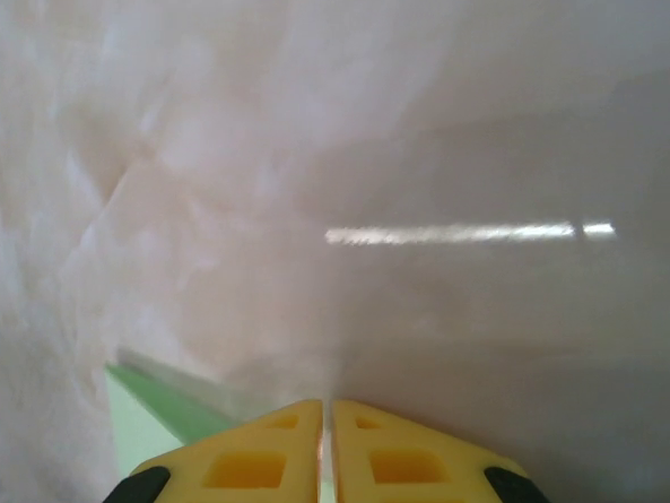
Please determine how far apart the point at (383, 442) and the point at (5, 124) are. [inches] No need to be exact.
7 inches
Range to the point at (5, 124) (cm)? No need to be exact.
17 centimetres
